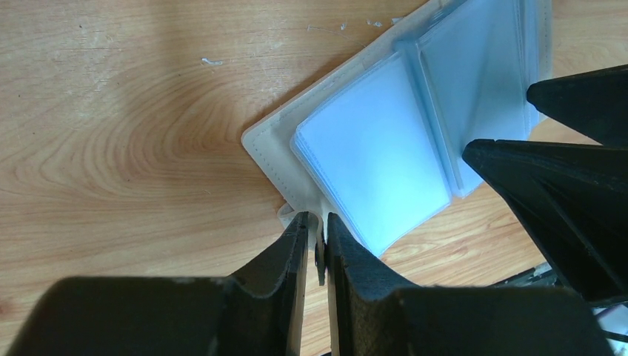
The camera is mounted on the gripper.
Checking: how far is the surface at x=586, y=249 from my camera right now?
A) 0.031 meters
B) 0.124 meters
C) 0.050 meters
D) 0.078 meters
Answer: B
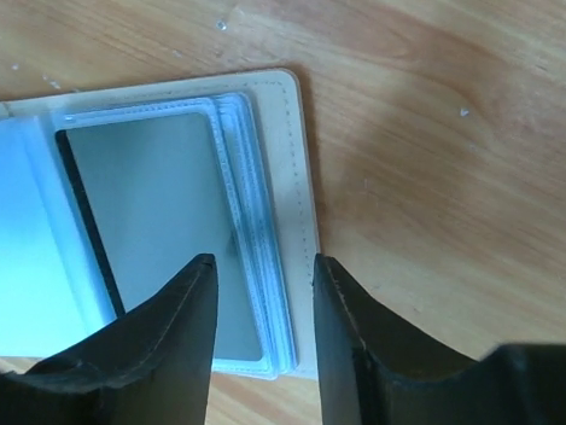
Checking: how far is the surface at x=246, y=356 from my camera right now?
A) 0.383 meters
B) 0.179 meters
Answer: B
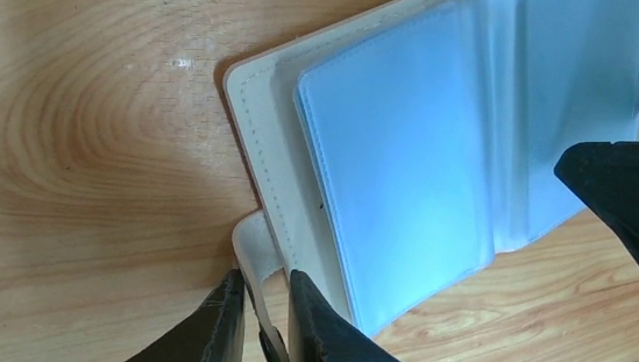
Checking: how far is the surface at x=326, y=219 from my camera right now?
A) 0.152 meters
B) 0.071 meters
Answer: A
